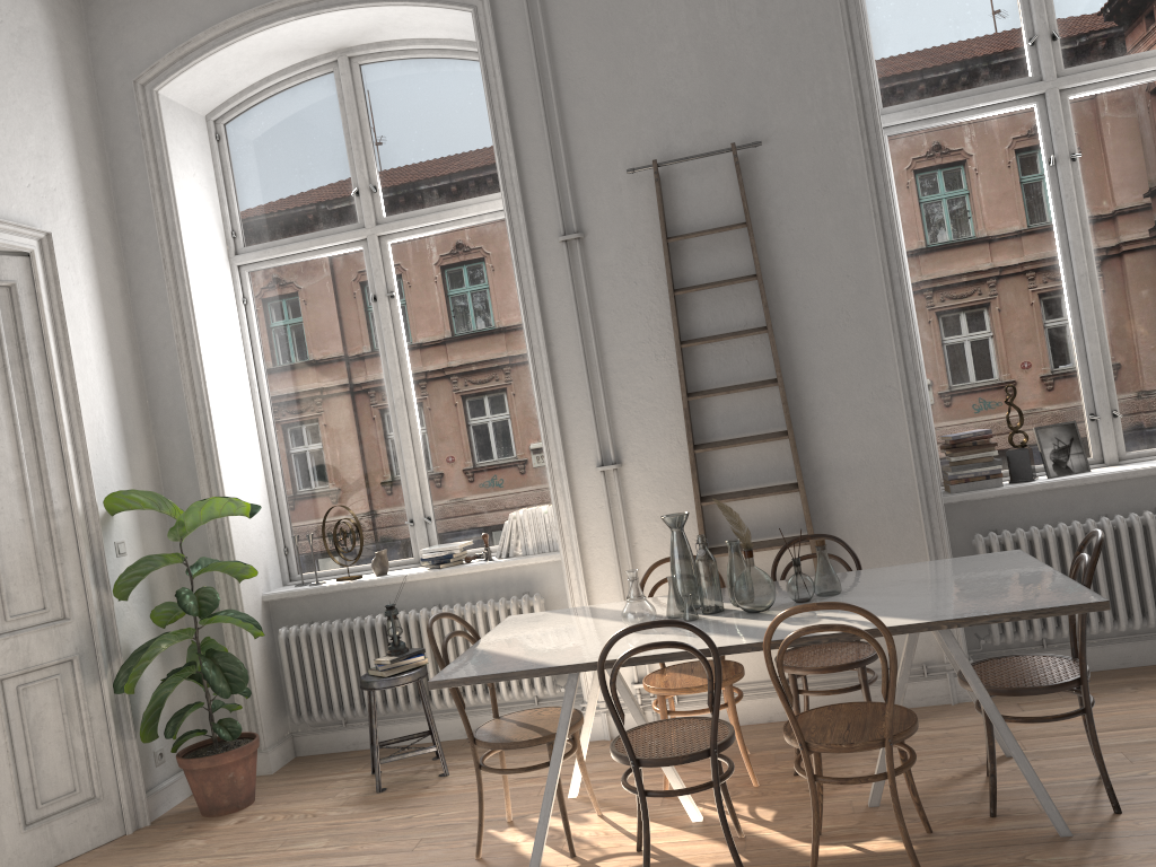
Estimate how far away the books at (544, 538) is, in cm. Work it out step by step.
Edges: (544, 505), (543, 553)
Real span ≈ 26.2 cm
Span in pixels = √((544 − 543)² + (553 − 505)²) = 48 px
Focal length ≈ 1000 px
Distance from the camera = focal length × real span ÷ span in pixels = 1000 × 26.2 ÷ 48 = 545.8 cm
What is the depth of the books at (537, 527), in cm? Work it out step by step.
Edges: (536, 506), (538, 554)
Real span ≈ 26.2 cm
Span in pixels = √((538 − 536)² + (554 − 506)²) = 48 px
Distance from the camera = focal length × real span ÷ span in pixels = 1000 × 26.2 ÷ 48 = 545.8 cm
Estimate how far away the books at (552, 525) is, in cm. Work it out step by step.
Edges: (550, 504), (554, 552)
Real span ≈ 26.1 cm
Span in pixels = √((554 − 550)² + (552 − 504)²) = 48 px
Distance from the camera = focal length × real span ÷ span in pixels = 1000 × 26.1 ÷ 48 = 543.8 cm
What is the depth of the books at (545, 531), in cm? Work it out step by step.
Edges: (546, 504), (546, 552)
Real span ≈ 26.1 cm
Span in pixels = 552 − 504 = 48 px
Distance from the camera = focal length × real span ÷ span in pixels = 1000 × 26.1 ÷ 48 = 543.8 cm
